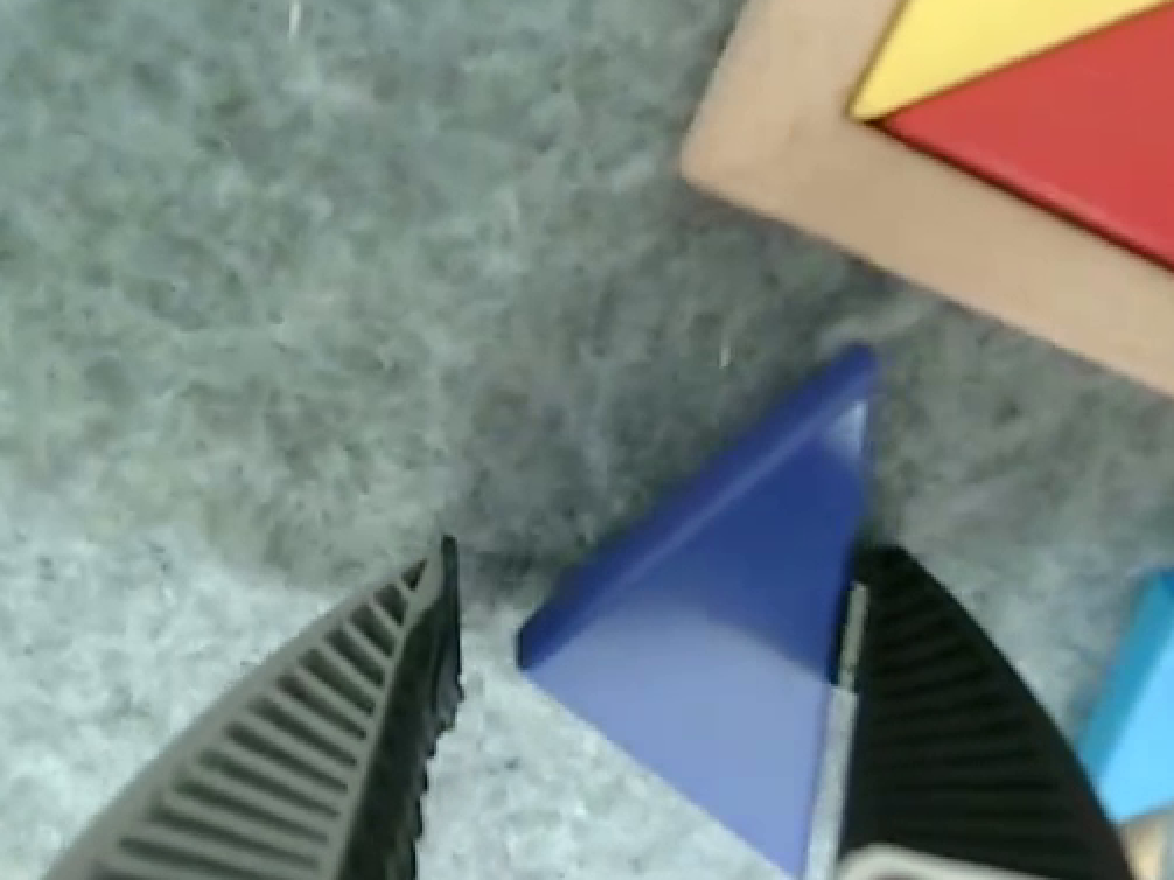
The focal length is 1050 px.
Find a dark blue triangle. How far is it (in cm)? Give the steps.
Pixel: (724, 629)
Opposite edges: (574, 574), (842, 615)
Apparent span = sqrt((842 - 574)^2 + (615 - 574)^2) = 271 px
Real span ≈ 2.9 cm
Depth = focal length * real span / apparent span = 1050 * 2.9 / 271 = 11.2 cm
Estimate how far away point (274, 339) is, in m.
0.105
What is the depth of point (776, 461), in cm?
10.3
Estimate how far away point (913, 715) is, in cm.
9.4
